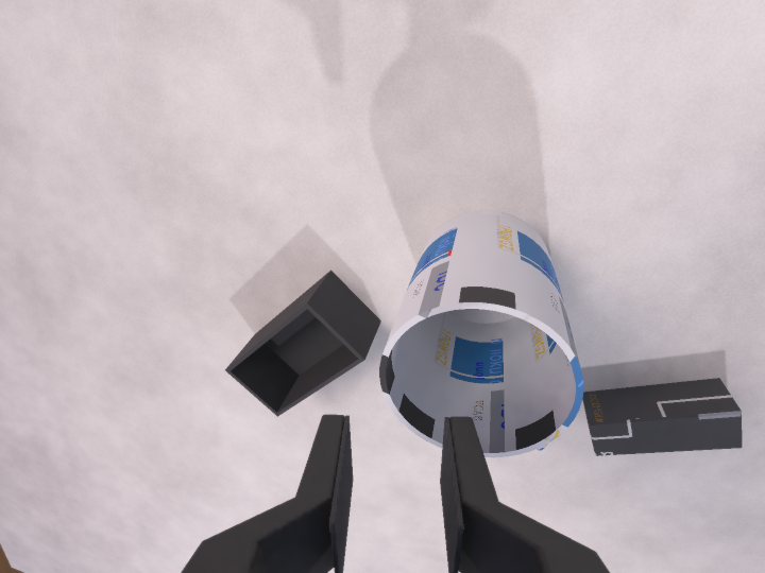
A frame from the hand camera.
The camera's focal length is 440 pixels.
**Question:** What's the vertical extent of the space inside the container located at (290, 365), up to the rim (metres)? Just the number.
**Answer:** 0.030

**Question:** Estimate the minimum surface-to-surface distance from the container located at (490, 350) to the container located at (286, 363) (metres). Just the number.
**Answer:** 0.030

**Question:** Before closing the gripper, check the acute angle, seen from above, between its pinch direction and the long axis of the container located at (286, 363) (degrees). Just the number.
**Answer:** 43

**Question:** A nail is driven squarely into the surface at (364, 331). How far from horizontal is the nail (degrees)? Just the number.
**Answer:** 0

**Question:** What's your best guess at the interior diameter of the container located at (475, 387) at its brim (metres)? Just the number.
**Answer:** 0.056

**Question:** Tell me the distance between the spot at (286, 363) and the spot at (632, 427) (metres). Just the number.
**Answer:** 0.178

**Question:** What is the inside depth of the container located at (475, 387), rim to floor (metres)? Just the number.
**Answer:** 0.076

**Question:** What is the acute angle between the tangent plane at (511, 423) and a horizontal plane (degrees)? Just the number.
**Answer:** 90

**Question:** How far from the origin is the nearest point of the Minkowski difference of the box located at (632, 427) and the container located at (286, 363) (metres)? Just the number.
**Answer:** 0.106

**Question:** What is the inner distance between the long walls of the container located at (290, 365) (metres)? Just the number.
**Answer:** 0.033

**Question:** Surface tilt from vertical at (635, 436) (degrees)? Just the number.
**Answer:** 90

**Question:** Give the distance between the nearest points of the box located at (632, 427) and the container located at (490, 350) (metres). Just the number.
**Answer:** 0.053

